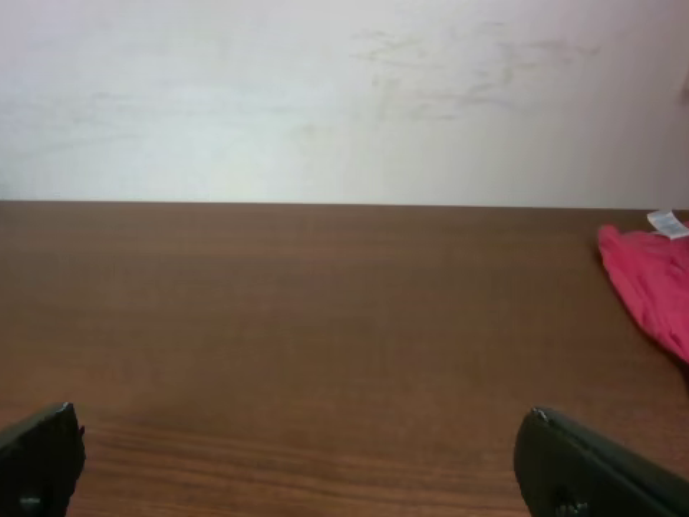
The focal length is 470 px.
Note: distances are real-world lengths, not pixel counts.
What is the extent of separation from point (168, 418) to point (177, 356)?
62mm

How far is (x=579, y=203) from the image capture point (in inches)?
24.00

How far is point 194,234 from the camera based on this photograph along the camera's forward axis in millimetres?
547

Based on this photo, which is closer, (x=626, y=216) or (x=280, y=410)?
(x=280, y=410)

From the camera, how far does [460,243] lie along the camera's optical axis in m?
0.53

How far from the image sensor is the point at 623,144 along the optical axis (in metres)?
0.57

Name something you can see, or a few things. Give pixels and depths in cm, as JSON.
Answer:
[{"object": "white wall", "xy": [273, 86], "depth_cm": 55.4}]

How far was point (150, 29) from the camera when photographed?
1.728 feet

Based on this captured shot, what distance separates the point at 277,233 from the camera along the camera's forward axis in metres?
0.55

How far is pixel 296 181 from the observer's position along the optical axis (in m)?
0.61

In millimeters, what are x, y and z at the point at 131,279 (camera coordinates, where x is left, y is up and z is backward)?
(219, -21, -459)

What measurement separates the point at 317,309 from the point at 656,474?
1.147 feet

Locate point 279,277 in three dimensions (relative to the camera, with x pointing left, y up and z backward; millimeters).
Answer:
(65, -19, -460)

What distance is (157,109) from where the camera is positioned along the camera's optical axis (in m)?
0.57

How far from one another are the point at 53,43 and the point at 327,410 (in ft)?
1.82

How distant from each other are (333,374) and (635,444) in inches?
7.50

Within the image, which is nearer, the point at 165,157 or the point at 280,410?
the point at 280,410

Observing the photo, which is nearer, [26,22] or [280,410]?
[280,410]
